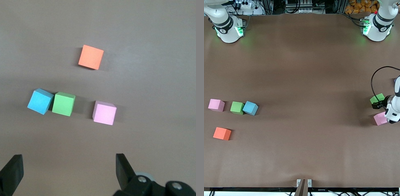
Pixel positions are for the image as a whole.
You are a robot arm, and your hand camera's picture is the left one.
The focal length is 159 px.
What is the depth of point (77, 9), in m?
0.505
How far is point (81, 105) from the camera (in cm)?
56.1
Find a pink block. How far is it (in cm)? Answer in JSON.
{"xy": [104, 113], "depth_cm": 50.4}
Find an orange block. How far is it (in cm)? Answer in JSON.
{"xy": [91, 57], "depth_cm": 47.4}
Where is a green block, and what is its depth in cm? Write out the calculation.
Location: (63, 104)
Edges: (53, 101), (73, 106)
Size in the image = √((73 − 53)² + (106 − 101)²) = 21 px
True size ≈ 6.4 cm
Distance = focal length × true size / size in the image = 159 × 6.4 / 21 = 48.5 cm
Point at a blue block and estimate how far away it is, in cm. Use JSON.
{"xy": [40, 101], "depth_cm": 50.0}
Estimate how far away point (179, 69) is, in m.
0.528
